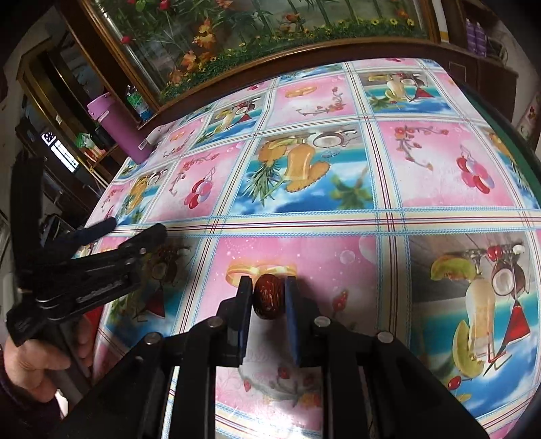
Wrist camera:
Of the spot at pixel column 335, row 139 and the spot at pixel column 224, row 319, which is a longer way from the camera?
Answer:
the spot at pixel column 335, row 139
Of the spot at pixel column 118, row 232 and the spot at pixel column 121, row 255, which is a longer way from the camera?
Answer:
the spot at pixel column 118, row 232
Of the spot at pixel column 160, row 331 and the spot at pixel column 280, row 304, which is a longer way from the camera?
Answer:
the spot at pixel column 160, row 331
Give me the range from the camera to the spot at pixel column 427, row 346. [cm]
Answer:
7.5 cm
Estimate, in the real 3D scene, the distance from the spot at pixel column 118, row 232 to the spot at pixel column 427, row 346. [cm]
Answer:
39.0 cm
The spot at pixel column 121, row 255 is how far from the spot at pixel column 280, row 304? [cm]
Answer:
11.3 cm
